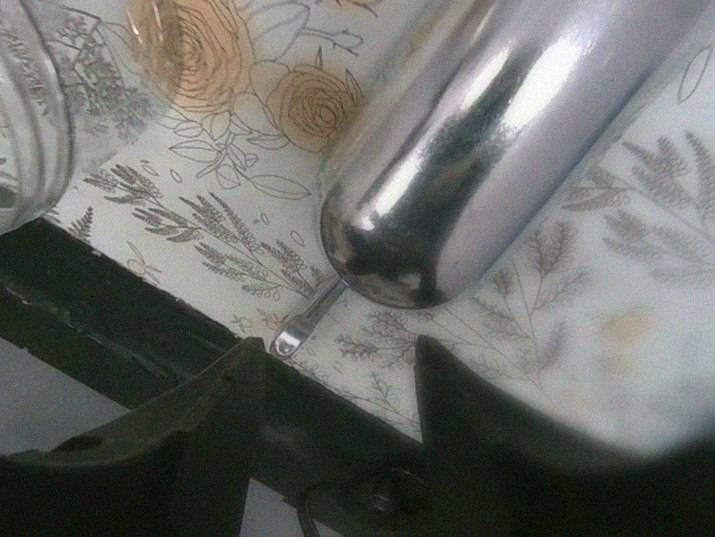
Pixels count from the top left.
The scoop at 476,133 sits 116 mm from the camera.
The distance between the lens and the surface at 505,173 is 119 mm.
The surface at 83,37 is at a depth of 155 mm.
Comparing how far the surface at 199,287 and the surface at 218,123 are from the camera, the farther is the surface at 199,287.
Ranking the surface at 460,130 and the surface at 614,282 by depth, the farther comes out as the surface at 614,282.
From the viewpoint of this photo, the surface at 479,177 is 119 mm away.
